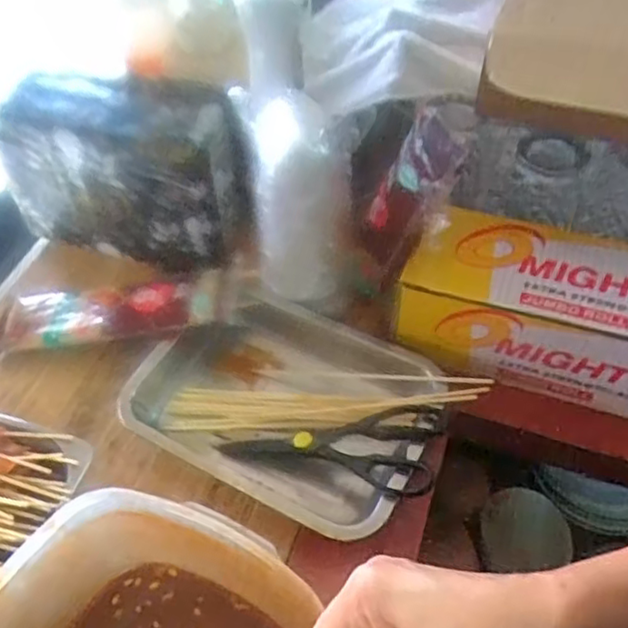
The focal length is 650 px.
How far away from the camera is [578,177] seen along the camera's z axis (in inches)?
22.79

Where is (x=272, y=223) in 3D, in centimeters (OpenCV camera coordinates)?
(-3.7, -7.9, 57.1)

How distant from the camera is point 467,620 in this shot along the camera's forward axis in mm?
293

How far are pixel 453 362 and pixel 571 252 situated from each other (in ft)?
0.47

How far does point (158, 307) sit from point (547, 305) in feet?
1.14

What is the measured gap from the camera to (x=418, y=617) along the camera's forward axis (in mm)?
295

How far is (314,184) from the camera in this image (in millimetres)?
528

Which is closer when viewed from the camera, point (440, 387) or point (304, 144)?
point (304, 144)

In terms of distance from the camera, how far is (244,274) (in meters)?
0.63

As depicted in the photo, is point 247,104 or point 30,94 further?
point 30,94

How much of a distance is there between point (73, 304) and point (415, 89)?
397 mm

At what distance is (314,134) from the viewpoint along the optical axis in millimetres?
509

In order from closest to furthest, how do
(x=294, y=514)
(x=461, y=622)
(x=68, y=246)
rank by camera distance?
(x=461, y=622), (x=294, y=514), (x=68, y=246)

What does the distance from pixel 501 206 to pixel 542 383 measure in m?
0.17

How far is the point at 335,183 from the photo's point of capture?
536mm

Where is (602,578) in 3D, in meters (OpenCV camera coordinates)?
(0.137, 0.126, 0.308)

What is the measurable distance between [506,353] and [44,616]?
0.43 meters

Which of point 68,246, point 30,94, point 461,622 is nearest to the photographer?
point 461,622

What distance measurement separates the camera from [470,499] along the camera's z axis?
1109 millimetres

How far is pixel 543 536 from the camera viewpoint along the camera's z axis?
1.12 meters

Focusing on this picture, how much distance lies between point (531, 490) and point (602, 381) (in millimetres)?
600

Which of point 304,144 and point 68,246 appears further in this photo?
point 68,246

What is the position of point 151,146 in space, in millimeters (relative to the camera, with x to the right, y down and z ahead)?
(-150, -153, 600)
